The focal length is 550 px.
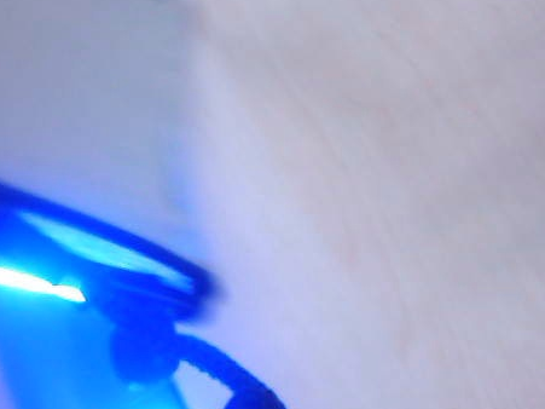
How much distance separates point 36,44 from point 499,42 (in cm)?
25.3

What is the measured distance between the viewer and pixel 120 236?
0.286 meters

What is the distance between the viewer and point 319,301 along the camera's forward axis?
0.268 meters

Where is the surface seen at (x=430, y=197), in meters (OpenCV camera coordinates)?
(0.078, -0.003, 0.268)

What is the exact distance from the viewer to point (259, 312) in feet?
0.894

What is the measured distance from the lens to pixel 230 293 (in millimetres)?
277

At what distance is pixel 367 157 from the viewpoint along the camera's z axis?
0.278 m

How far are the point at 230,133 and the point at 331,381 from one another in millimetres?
134

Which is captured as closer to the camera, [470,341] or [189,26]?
[470,341]

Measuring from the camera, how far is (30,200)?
0.946 feet

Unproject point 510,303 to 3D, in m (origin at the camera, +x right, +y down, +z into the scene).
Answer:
(0.111, 0.046, 0.252)

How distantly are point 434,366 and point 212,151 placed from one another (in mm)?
153

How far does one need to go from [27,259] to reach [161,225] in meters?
0.066

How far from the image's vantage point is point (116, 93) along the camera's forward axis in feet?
1.004

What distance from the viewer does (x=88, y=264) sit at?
28.0 centimetres

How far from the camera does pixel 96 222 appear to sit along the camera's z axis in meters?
0.285

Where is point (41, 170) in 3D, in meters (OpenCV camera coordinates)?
(-0.120, -0.018, 0.298)

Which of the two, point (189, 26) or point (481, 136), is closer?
point (481, 136)

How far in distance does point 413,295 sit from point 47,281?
0.591 ft

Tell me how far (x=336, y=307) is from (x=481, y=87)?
0.438ft

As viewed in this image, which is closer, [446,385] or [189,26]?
[446,385]
